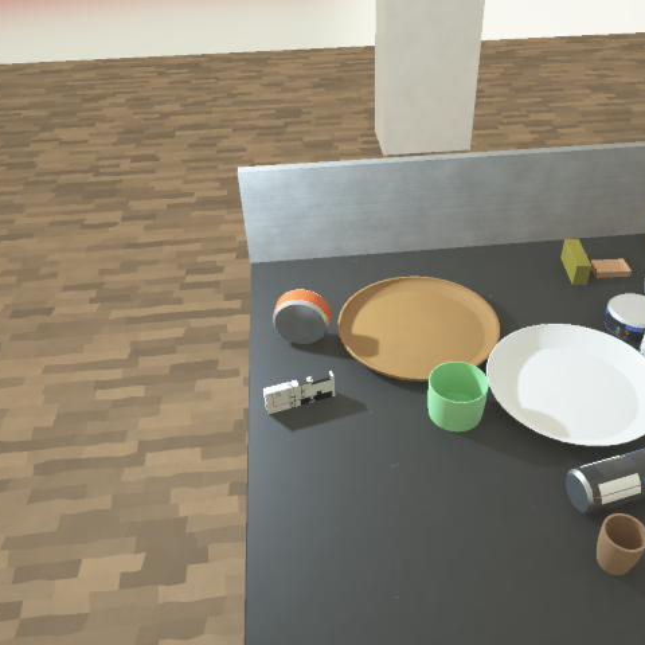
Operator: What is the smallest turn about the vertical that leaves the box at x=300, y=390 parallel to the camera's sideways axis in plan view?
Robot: around 18 degrees
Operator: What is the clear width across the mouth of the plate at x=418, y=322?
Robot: around 0.243 meters
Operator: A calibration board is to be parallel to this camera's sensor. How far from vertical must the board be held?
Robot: around 39 degrees
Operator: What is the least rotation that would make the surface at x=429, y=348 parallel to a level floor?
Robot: around 0 degrees
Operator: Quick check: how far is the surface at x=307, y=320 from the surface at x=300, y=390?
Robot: around 0.126 meters
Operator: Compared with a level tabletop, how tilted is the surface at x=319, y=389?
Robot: around 90 degrees
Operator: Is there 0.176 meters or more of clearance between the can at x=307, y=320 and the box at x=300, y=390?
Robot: no
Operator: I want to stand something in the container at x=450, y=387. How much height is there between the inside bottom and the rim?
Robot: around 0.055 meters
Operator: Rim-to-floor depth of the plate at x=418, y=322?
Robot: around 0.016 meters
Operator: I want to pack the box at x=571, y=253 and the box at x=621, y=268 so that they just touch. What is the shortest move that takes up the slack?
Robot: around 0.019 meters
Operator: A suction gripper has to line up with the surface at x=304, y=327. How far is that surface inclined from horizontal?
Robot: around 90 degrees
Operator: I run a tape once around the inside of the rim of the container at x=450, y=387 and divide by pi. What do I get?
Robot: around 0.075 meters
